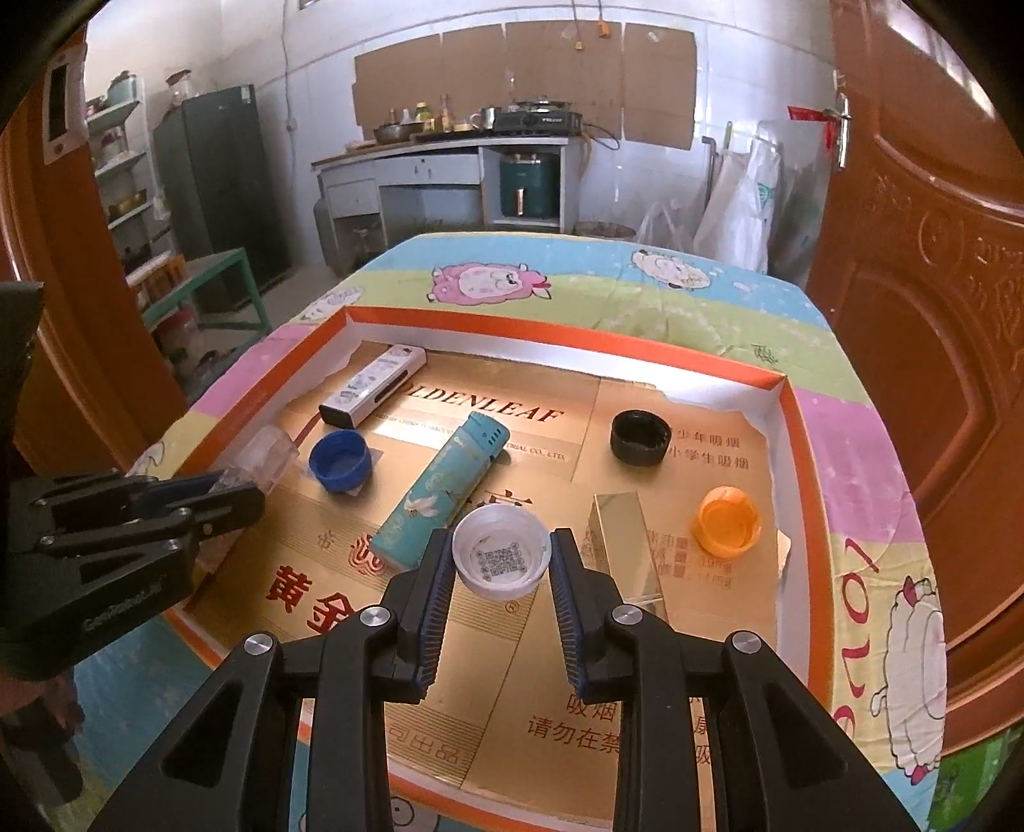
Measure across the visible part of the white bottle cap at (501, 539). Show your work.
Actual size ≈ 3.1 cm
Edges: (501, 504), (501, 601)
Apparent size = 601 − 504 = 97 px
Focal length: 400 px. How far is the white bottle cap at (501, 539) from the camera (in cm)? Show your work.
Depth = focal length × actual size ÷ apparent size = 400 × 3.1 ÷ 97 = 12.8 cm
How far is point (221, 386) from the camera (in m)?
0.260
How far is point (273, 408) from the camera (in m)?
0.218
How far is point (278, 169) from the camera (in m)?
1.892
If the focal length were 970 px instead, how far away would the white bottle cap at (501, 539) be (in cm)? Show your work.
Depth = focal length × actual size ÷ apparent size = 970 × 3.1 ÷ 97 = 31.0 cm
